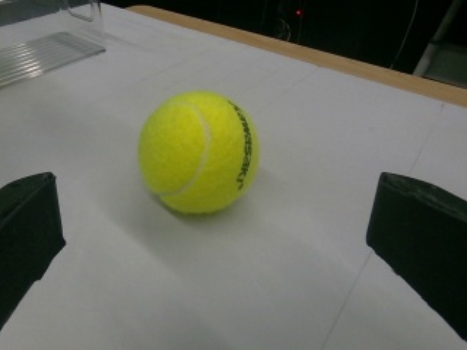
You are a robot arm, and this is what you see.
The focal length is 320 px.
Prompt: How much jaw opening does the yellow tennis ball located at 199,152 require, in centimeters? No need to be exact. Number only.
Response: 6

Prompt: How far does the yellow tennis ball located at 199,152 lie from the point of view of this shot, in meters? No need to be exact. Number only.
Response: 0.15

